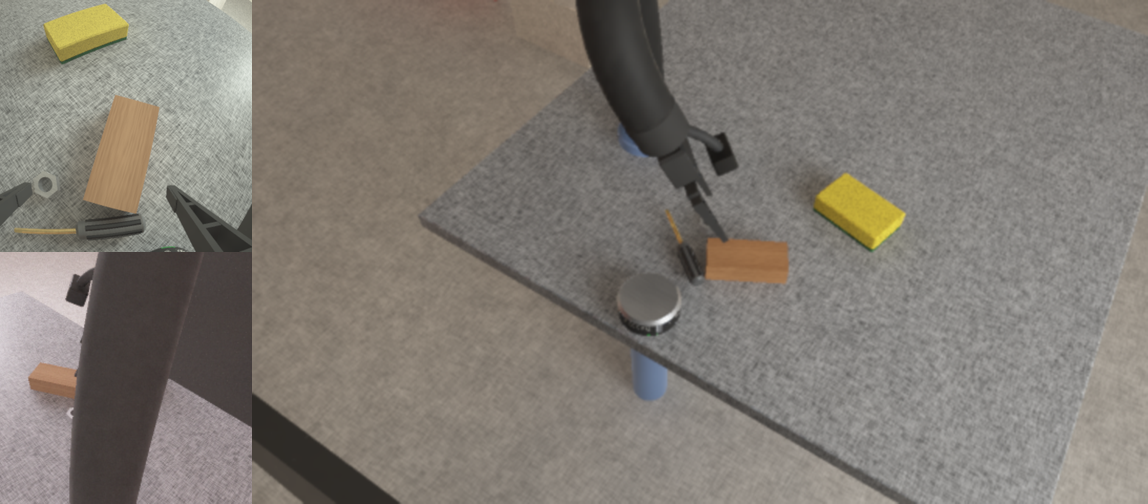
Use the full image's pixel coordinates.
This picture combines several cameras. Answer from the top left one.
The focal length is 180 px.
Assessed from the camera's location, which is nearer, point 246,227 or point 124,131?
point 124,131

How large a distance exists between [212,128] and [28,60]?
29.0 centimetres

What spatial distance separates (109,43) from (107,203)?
0.22 metres

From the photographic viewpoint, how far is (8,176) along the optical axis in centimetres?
17.5

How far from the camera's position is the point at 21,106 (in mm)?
209

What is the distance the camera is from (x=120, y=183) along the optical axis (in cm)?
16.1

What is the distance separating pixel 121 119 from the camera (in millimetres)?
185

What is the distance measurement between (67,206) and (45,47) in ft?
0.77

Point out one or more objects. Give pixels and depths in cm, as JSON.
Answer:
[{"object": "screwdriver", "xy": [98, 228], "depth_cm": 15.1}, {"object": "nut", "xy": [40, 182], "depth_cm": 17.2}, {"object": "block", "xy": [123, 155], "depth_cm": 17.1}, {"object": "sponge", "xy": [84, 32], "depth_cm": 22.5}]

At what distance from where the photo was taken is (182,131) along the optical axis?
8.77 inches

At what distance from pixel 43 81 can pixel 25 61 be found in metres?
0.06

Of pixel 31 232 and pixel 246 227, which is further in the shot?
pixel 246 227

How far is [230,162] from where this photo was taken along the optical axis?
215 mm

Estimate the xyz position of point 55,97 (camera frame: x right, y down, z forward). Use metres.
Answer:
(-0.092, -0.037, 0.219)

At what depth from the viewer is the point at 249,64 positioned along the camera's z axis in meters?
0.30

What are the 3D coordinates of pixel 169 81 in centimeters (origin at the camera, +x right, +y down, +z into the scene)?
(6.3, -6.4, 24.9)

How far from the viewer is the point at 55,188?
16.7cm
